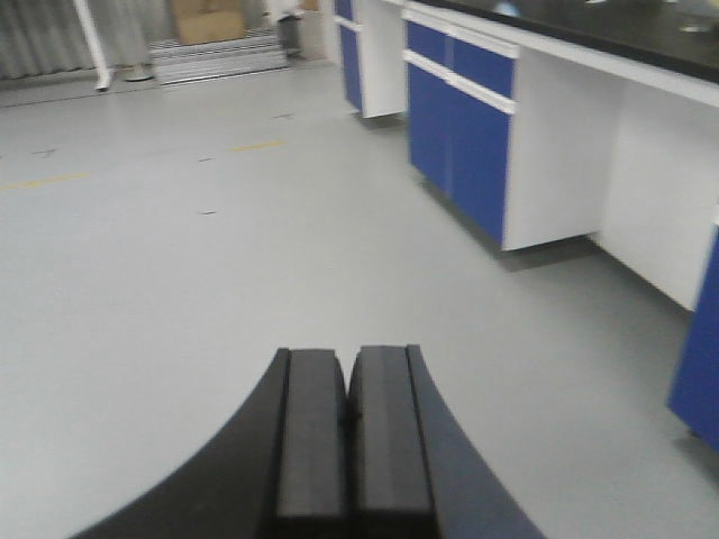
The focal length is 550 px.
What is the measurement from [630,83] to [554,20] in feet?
1.336

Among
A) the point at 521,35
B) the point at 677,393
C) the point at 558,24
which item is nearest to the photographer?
the point at 677,393

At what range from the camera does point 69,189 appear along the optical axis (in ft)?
8.332

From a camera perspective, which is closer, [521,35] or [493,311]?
[521,35]

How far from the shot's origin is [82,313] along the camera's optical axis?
1696 mm

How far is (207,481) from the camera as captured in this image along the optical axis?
0.261 feet

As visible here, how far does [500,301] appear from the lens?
5.284 ft

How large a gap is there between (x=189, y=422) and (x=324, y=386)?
1304 millimetres

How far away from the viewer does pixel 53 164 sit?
9.310ft

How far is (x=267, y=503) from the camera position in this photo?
0.077 meters

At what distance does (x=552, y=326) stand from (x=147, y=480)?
1.062 metres

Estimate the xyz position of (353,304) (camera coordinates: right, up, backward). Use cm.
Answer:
(2.3, -18.0, -164.6)

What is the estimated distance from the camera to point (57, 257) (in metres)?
2.009

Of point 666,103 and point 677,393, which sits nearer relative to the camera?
point 677,393

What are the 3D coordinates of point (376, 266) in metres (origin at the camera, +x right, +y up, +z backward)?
(0.103, -0.073, -1.817)

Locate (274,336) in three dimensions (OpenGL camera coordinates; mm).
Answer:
(-197, -256, -1544)

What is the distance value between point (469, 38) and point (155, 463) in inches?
53.68

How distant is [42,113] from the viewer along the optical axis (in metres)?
3.665

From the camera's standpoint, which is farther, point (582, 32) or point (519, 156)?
point (519, 156)

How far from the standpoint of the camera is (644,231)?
1564mm

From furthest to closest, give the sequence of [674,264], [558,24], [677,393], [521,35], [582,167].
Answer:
[582,167] > [674,264] > [521,35] > [558,24] > [677,393]

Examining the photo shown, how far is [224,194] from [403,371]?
2329 mm

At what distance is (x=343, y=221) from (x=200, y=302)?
644 mm
